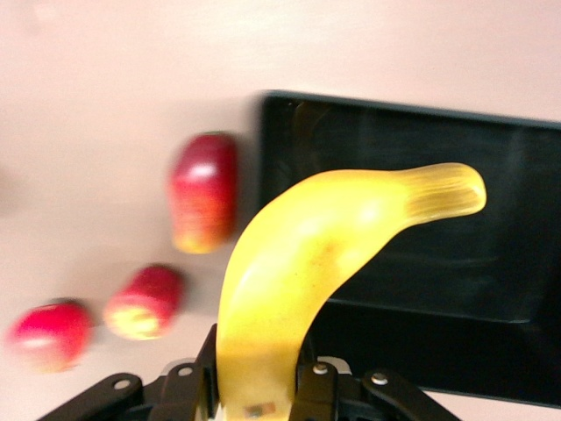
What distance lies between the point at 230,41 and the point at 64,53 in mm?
153

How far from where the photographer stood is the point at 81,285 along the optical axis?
417 mm

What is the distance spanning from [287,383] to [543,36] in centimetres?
32.6

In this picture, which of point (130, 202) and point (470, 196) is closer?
point (470, 196)

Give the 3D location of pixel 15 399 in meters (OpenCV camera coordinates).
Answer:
(-0.414, 0.286, 0.524)

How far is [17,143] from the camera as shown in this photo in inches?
13.51

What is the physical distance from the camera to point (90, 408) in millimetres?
97

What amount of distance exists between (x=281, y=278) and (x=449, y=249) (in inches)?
11.90

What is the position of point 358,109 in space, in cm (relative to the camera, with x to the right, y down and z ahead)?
(6.8, -9.4, 30.3)

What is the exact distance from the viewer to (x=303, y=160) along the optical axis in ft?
1.069

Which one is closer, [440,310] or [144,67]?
[144,67]

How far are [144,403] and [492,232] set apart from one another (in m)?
0.352

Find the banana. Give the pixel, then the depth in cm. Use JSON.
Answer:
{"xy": [316, 264], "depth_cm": 10.9}

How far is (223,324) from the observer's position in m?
0.119

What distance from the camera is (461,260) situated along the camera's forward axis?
0.359 meters

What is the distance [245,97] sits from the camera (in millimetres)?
308

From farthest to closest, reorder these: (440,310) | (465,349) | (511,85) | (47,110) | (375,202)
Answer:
(440,310) > (465,349) > (47,110) > (511,85) > (375,202)

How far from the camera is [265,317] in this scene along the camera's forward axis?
0.114 meters
